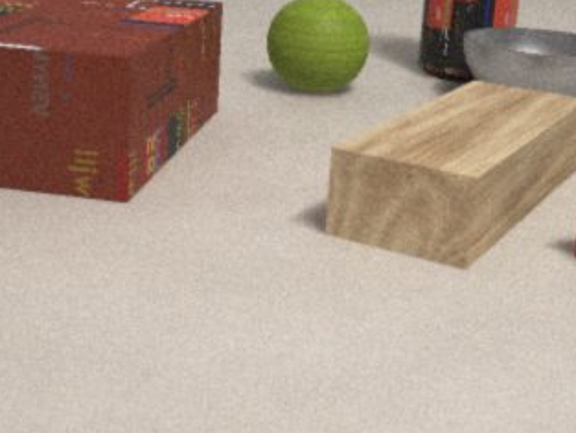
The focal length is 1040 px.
the spot at pixel x=437, y=238 z-depth - 394 mm
distance the bowl at x=545, y=69 to the spot at pixel x=437, y=238 - 245 mm
the spot at pixel x=512, y=214/the bowl at x=545, y=69 closer to camera - the spot at pixel x=512, y=214
foreground pick, the spot at pixel x=543, y=199 vs the spot at pixel x=350, y=188 - the spot at pixel x=350, y=188
far object the spot at pixel x=179, y=69 vs the spot at pixel x=494, y=242 - the spot at pixel x=179, y=69
